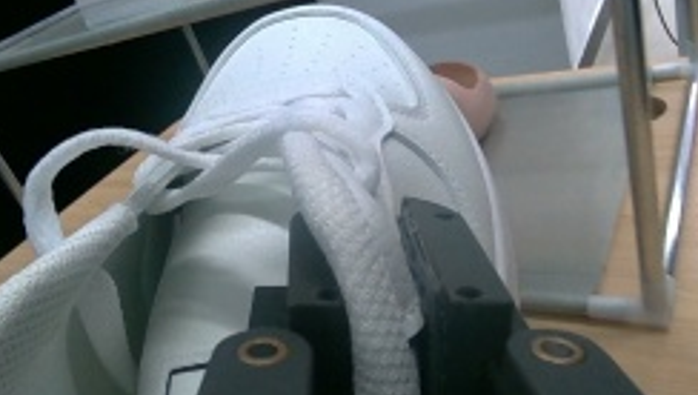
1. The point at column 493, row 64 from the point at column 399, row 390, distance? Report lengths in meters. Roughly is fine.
1.88
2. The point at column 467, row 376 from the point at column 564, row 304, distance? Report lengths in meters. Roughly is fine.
0.26
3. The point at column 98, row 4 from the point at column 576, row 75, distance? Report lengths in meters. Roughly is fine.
0.37
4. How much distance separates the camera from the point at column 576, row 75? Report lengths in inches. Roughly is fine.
20
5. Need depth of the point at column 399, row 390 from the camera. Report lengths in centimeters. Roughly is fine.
8
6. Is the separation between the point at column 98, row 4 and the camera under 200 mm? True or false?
false
